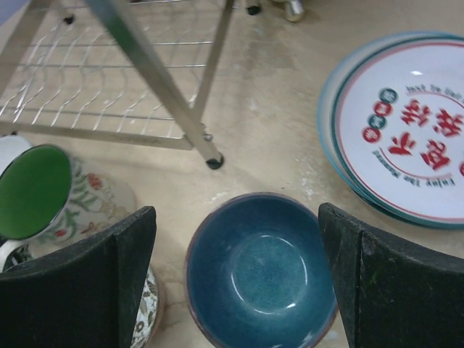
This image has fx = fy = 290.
From fingertips to the mug at pixel 76,196, what's the distance?
My estimate: 0.203 m.
Along the gripper's pointing direction, how far is the fingertip plane from the blue bowl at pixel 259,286?
Roughly 0.016 m.
Is the blue bowl further left than the gripper is? Return a boolean.
False
Looking at the image, how far left or right of the fingertips is the rack leg at pixel 112,12?
Should be 0.072 m to the left.
